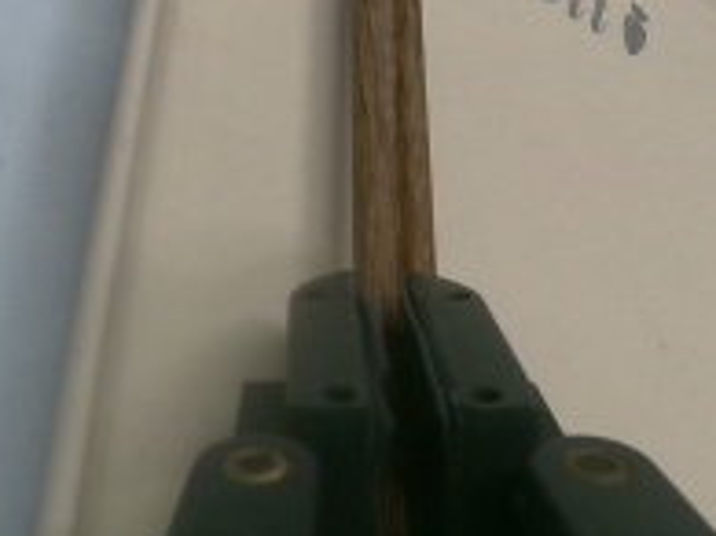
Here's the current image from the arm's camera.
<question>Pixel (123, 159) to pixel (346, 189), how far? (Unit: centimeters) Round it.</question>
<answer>3 cm</answer>
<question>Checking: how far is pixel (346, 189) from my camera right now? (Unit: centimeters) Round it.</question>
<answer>12 cm</answer>
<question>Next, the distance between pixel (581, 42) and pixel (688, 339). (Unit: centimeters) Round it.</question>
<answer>7 cm</answer>
